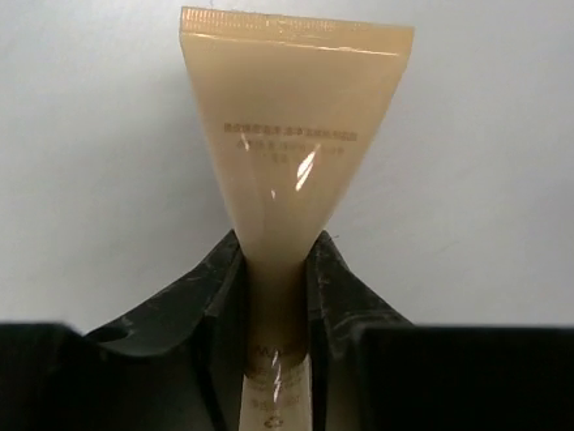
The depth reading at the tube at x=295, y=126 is 11.5 centimetres.
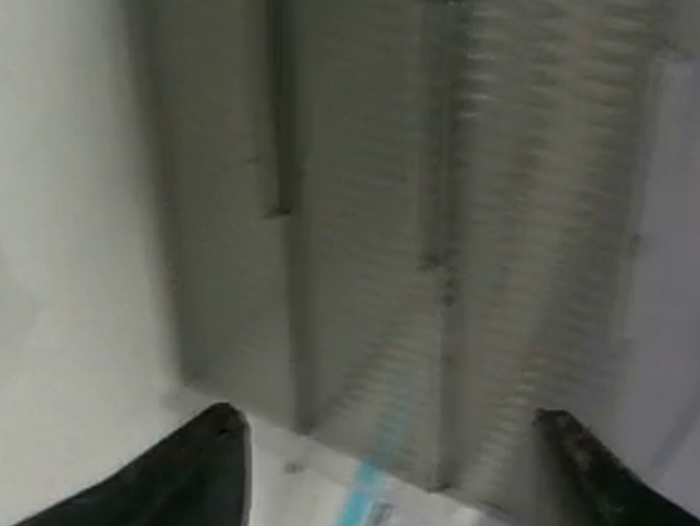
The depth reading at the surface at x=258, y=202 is 29.4 centimetres.
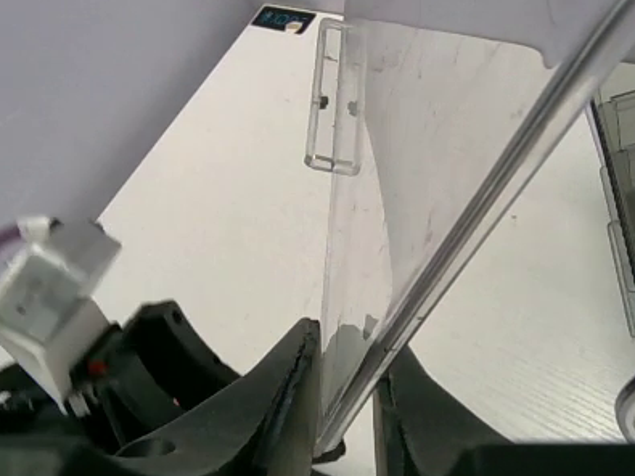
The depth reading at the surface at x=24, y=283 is 26.8 centimetres.
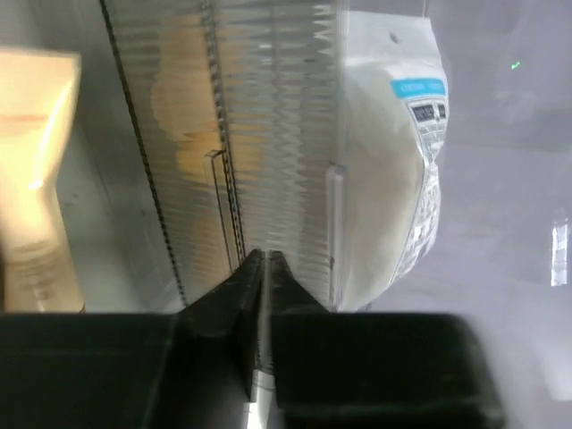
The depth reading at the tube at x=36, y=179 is 14.8 centimetres.
